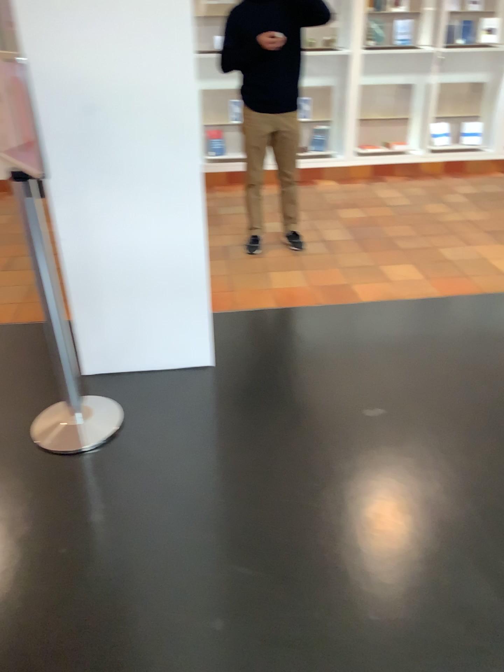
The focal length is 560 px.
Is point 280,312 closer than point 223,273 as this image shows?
Yes

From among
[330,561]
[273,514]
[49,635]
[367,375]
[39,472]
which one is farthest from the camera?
[367,375]

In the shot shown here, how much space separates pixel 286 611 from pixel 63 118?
1.83 m

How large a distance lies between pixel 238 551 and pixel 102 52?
5.75 feet

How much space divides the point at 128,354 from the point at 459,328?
172 centimetres

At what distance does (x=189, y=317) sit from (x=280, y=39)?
1.82 m

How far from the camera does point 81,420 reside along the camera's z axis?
224 centimetres

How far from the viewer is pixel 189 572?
166 cm

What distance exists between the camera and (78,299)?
2420 mm

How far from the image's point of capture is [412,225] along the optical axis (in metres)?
4.37

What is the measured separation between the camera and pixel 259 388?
2496mm

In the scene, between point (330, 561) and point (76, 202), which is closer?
point (330, 561)

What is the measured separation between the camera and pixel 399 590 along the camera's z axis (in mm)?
1604

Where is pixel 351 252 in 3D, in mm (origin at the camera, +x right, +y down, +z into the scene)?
(708, -538, 3900)

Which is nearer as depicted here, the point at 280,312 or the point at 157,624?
the point at 157,624

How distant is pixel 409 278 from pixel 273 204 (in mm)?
1622

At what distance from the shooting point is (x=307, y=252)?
12.8 ft

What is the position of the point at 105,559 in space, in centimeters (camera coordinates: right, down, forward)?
(-45, 71, 170)

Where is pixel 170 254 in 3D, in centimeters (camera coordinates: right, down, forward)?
(-34, -31, 236)

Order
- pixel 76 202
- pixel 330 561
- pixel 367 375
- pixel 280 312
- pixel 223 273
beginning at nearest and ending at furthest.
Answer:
1. pixel 330 561
2. pixel 76 202
3. pixel 367 375
4. pixel 280 312
5. pixel 223 273

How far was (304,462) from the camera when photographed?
2080mm

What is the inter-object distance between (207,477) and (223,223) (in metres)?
2.91

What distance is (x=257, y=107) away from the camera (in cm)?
342
